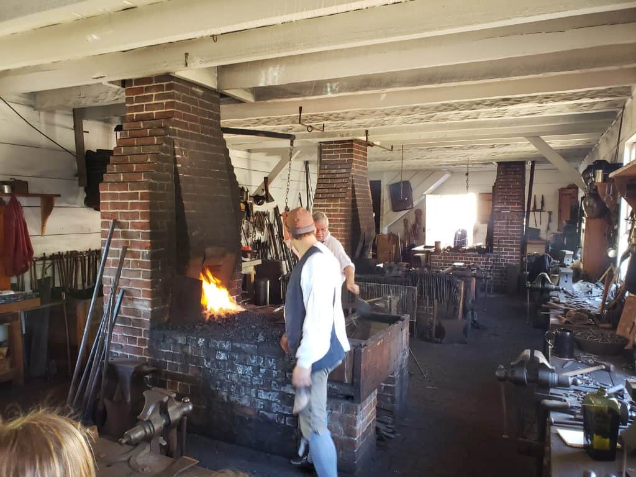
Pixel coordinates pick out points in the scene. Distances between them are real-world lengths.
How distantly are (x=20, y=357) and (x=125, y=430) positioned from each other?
2.36 metres

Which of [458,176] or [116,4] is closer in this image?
[116,4]

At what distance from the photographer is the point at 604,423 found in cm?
228

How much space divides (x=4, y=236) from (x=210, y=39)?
381 centimetres

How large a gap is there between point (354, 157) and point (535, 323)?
4.40 meters

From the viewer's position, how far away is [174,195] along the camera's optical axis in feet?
15.1

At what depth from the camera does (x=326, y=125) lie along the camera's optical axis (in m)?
7.17

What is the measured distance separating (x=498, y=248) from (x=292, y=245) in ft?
30.3

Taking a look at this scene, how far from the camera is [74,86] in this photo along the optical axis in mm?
5156

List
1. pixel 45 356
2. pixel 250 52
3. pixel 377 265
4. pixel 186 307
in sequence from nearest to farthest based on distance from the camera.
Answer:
pixel 250 52
pixel 186 307
pixel 45 356
pixel 377 265

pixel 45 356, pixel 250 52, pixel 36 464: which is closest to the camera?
pixel 36 464

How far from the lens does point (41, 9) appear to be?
9.63ft

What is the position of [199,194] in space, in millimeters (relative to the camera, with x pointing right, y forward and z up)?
(-1219, 4805, 458)

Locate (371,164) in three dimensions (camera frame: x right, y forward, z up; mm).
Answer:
(1578, 13695, 2180)

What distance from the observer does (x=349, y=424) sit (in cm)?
379

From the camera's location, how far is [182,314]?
185 inches

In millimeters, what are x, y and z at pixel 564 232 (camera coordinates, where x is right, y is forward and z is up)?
(6061, 11477, 145)

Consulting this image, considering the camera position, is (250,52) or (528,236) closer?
(250,52)

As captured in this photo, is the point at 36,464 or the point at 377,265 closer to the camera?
the point at 36,464

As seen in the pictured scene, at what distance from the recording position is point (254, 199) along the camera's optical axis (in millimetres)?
9430

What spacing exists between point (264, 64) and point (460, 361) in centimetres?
481

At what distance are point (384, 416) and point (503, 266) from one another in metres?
8.06

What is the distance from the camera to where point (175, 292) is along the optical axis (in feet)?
15.4
